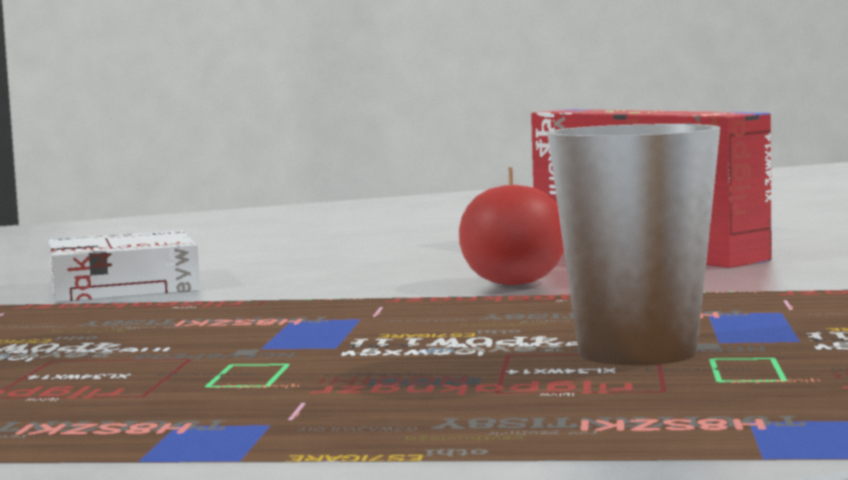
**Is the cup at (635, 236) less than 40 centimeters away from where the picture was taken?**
no

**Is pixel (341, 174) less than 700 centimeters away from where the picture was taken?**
yes

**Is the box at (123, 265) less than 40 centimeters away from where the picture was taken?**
no

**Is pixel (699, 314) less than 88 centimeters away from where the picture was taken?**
yes

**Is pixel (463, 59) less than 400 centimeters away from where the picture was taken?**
yes

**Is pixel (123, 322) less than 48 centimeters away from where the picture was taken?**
no

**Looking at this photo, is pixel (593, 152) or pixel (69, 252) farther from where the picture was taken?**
pixel (69, 252)

